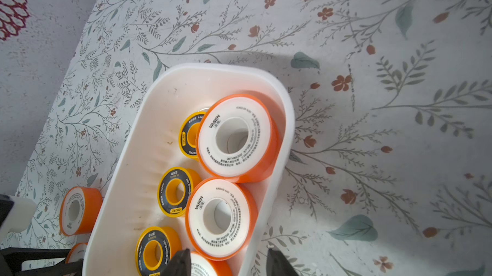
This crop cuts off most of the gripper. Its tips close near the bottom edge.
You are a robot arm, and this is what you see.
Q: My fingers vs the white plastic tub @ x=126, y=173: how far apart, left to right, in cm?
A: Left: 11.2 centimetres
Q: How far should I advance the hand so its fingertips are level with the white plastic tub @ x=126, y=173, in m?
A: 0.110 metres
